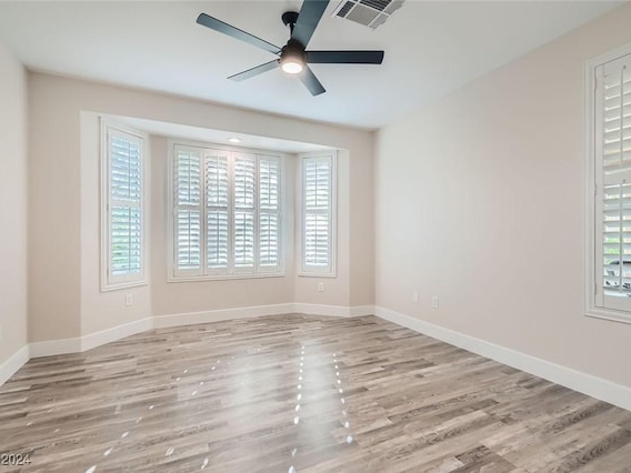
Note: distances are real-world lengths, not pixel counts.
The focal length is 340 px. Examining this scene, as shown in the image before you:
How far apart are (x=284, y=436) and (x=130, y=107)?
3613mm

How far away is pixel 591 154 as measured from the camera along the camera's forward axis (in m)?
2.48

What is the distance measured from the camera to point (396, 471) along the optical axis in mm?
1728

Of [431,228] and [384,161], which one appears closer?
[431,228]

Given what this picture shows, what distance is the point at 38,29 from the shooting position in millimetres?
2667

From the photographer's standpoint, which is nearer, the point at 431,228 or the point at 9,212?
the point at 9,212

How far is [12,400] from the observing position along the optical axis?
2531mm

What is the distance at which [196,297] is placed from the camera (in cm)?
466

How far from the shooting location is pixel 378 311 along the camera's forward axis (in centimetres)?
500

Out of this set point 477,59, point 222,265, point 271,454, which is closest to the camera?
point 271,454

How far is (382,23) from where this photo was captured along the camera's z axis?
2.47 meters

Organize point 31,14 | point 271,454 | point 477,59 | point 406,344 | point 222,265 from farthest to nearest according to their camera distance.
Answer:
1. point 222,265
2. point 406,344
3. point 477,59
4. point 31,14
5. point 271,454

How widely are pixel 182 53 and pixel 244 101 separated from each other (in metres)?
1.07

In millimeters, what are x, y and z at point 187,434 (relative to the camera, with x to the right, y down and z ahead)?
(-780, 1210, 2076)

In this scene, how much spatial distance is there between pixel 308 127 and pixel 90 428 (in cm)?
395

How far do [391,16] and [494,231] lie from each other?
212 centimetres

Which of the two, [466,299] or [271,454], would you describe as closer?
[271,454]

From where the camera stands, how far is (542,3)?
7.57 feet

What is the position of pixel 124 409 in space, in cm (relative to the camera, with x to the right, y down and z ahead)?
(-133, 121, 239)

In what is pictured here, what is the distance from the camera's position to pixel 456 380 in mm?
2792

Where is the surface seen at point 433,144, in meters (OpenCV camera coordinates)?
(1.41, -1.08, 3.96)

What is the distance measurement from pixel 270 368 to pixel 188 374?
0.71 m

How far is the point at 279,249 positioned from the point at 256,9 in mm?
3355
